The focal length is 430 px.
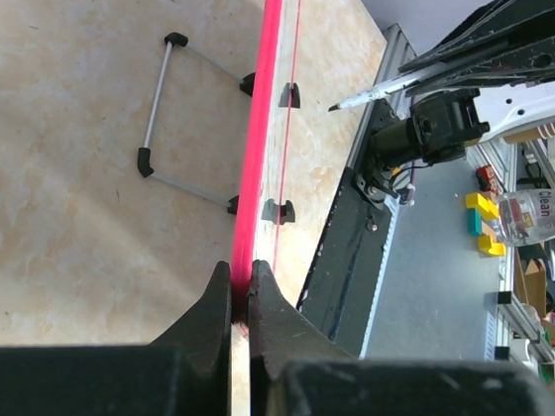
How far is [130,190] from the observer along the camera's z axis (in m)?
0.35

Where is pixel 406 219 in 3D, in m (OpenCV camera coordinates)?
(0.203, 0.019, 0.696)

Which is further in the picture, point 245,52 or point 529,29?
point 245,52

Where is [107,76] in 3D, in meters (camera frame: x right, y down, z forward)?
(-0.147, -0.113, 0.360)

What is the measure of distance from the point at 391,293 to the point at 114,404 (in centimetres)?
62.2

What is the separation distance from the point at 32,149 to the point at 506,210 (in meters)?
0.93

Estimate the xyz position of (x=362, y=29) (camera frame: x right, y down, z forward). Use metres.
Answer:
(0.140, -0.299, 0.733)

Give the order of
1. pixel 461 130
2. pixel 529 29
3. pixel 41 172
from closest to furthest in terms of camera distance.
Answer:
pixel 529 29 → pixel 41 172 → pixel 461 130

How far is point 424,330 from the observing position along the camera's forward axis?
2.175 feet

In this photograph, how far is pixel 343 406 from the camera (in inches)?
1.23

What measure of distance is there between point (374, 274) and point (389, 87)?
0.34 metres

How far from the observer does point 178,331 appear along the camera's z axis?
0.09 meters

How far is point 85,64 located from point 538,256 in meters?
1.17

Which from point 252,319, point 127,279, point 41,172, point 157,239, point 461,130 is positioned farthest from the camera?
point 461,130

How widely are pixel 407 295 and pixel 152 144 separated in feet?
1.47

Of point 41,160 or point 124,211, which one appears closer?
point 41,160

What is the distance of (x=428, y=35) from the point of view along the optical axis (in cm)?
83.8

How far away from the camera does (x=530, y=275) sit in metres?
1.10

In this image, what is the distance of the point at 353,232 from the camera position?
581mm

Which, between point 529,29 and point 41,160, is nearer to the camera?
point 529,29

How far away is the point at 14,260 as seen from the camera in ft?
0.91

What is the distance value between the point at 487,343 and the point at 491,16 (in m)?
0.72

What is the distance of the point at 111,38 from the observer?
14.62 inches
